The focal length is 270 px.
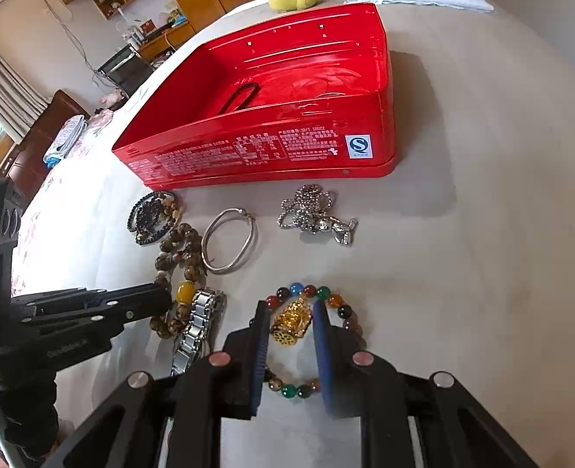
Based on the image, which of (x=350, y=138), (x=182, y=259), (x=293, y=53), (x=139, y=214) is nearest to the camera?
(x=350, y=138)

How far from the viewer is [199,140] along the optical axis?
178 mm

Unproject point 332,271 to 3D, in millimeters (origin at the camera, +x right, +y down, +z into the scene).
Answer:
(26, 22, 153)

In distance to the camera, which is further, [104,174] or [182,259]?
[104,174]

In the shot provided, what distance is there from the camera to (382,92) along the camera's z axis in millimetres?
122

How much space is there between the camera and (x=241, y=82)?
0.326m

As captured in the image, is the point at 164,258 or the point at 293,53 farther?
the point at 293,53

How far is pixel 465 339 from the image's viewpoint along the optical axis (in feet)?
0.353

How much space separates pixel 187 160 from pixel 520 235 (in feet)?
0.815

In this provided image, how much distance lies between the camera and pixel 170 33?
1785 millimetres

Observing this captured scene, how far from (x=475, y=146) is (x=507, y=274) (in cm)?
10.3

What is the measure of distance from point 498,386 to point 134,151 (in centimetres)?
30.8

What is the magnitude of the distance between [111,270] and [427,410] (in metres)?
0.277

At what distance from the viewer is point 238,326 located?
155 mm

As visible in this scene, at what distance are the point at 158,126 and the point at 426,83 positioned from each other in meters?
0.292

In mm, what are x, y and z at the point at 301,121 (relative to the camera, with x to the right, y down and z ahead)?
(8, -66, 148)

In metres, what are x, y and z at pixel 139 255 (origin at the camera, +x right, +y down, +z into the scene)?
(-0.137, 0.019, 0.220)

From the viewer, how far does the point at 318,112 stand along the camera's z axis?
0.139 meters

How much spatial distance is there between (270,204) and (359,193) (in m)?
0.064

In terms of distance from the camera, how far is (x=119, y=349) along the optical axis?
0.580ft

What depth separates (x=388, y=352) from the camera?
0.394 ft

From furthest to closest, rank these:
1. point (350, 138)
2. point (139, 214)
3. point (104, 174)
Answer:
point (104, 174)
point (139, 214)
point (350, 138)

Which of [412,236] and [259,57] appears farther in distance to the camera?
[259,57]
